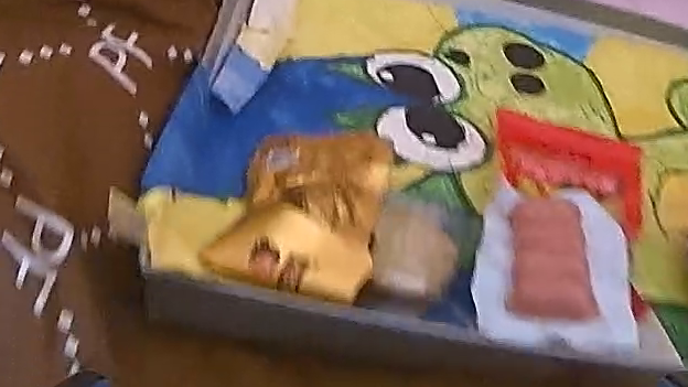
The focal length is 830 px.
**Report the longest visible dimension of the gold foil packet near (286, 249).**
5.7 cm

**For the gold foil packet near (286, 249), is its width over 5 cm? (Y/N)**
N

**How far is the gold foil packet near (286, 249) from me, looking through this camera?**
29.5 cm

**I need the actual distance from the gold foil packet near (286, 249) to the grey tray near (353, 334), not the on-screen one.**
3.9 cm

